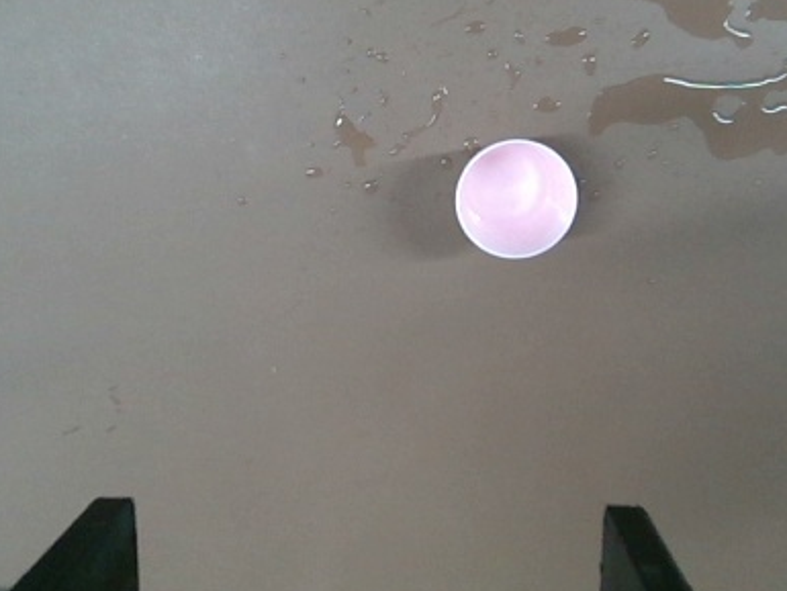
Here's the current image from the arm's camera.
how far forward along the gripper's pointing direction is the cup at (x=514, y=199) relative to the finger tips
0.423 m

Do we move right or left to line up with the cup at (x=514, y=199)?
right

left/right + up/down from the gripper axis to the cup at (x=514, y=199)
0.077 m right, 0.062 m up

